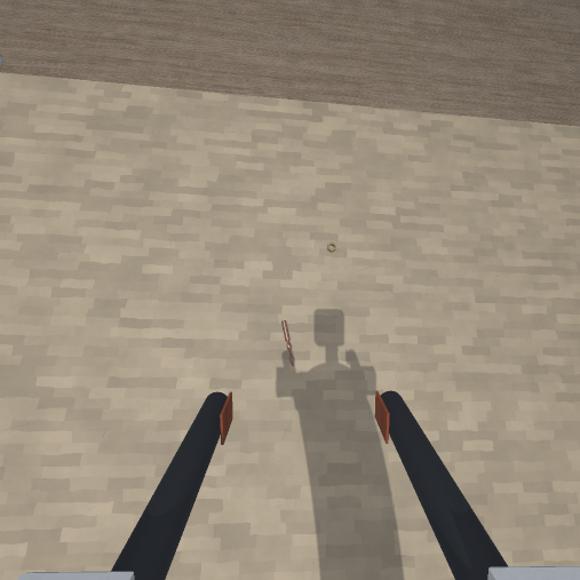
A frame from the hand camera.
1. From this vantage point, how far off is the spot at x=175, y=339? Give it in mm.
roughly 448 mm
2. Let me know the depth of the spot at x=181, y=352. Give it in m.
roughly 0.444 m
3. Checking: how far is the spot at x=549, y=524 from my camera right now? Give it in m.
roughly 0.425 m
